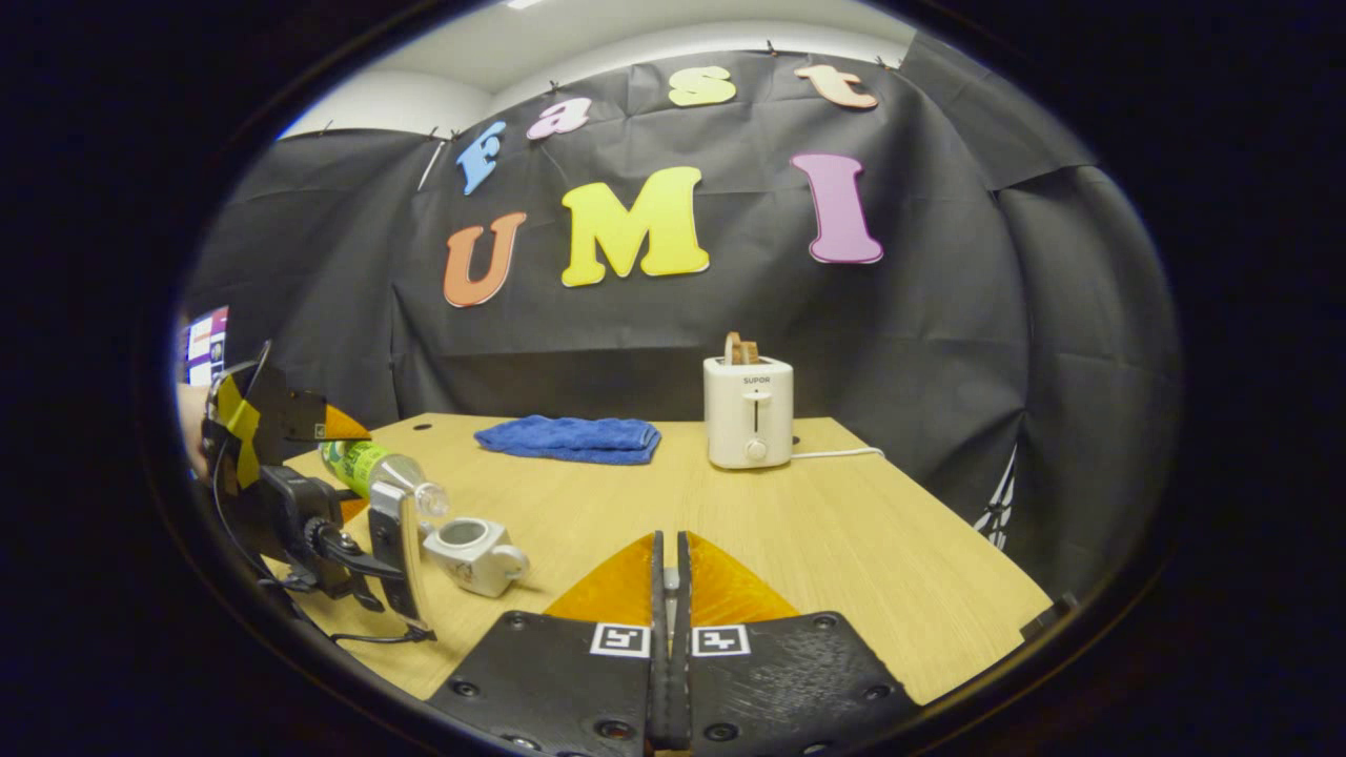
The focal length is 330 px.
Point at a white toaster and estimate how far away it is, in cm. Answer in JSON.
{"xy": [747, 410], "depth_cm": 45.6}
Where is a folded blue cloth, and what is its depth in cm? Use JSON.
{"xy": [569, 440], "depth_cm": 57.7}
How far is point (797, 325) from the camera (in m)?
0.640
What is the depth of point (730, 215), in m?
0.632
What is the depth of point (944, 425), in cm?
56.4
